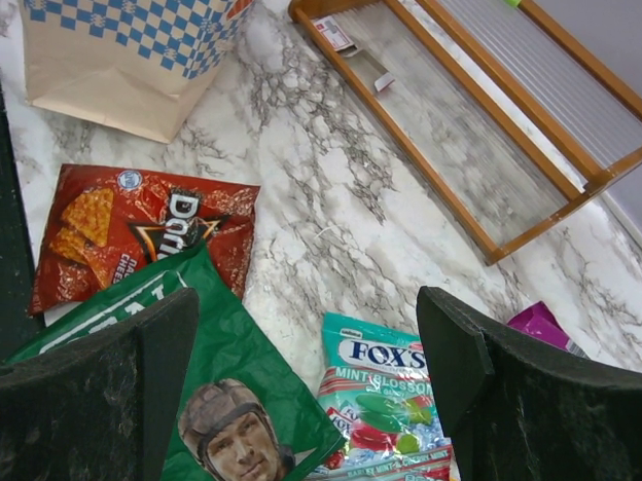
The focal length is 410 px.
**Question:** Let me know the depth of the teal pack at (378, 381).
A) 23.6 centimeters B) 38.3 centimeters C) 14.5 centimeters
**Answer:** B)

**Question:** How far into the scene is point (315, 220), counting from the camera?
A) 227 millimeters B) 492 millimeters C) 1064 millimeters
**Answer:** B)

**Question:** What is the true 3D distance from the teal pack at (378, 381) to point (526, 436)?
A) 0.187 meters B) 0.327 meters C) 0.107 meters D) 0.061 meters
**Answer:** B)

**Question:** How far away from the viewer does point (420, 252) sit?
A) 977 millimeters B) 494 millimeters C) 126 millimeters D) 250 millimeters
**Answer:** B)

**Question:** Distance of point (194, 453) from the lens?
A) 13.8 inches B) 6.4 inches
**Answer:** A)

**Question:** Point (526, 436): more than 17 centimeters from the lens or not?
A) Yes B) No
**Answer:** B)

